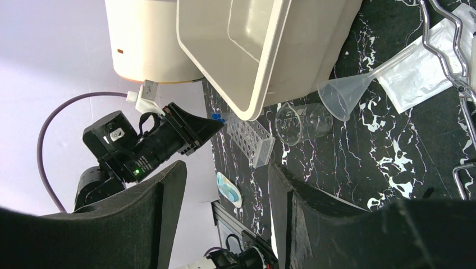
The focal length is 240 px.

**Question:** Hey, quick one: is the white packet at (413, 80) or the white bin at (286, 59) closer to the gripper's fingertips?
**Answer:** the white bin

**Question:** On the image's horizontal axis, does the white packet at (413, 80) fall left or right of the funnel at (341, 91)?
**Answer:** right

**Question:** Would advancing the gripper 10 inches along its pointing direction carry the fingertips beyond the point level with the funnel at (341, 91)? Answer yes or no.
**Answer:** yes

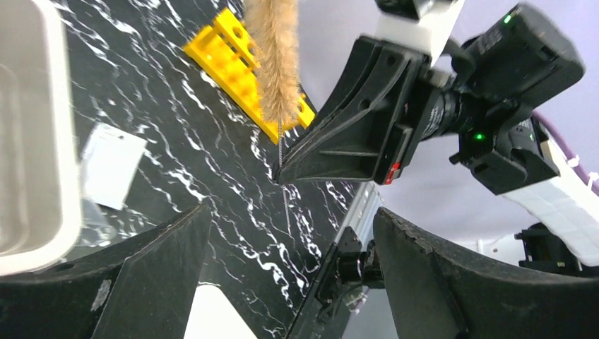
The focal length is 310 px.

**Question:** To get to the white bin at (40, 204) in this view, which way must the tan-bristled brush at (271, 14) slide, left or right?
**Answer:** left

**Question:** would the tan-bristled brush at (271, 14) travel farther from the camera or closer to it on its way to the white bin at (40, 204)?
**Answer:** farther

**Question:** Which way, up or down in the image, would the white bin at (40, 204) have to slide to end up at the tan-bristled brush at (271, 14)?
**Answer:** up

